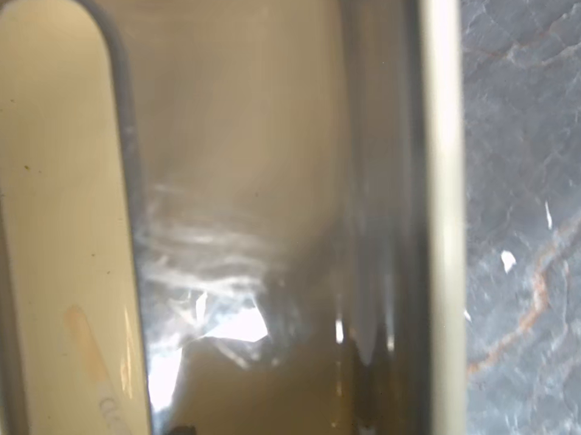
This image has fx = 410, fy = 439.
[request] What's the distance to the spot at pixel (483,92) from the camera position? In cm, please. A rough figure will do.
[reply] The range from the camera to the spot at pixel (483,92) is 27 cm.
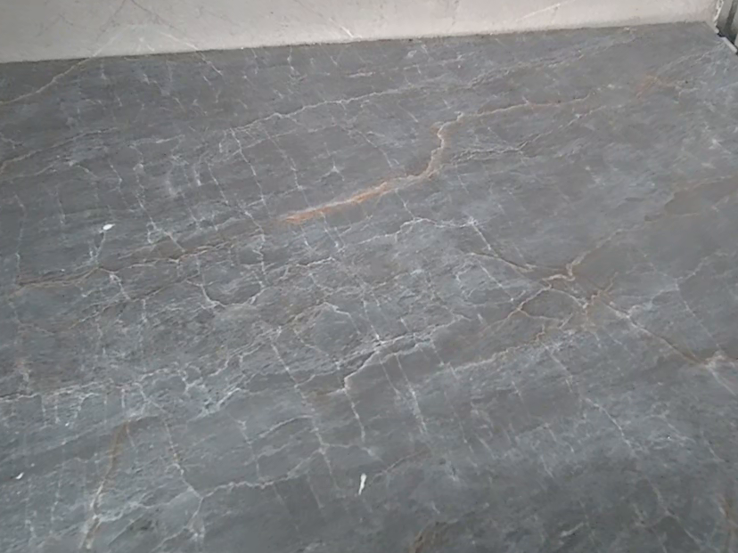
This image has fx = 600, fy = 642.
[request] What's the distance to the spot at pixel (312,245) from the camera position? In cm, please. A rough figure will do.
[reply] The range from the camera to the spot at pixel (312,245) is 28 cm.
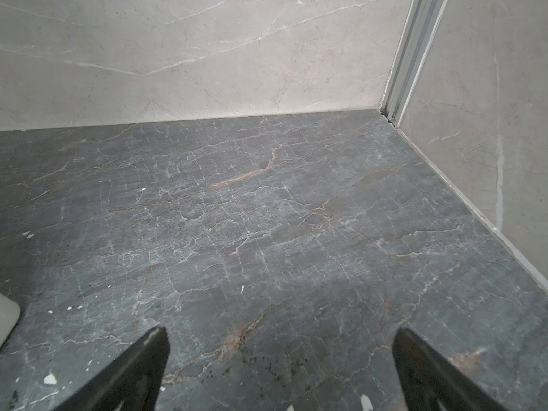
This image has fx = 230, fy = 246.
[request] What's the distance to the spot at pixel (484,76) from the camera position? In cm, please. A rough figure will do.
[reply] The range from the camera to the spot at pixel (484,76) is 30 cm.
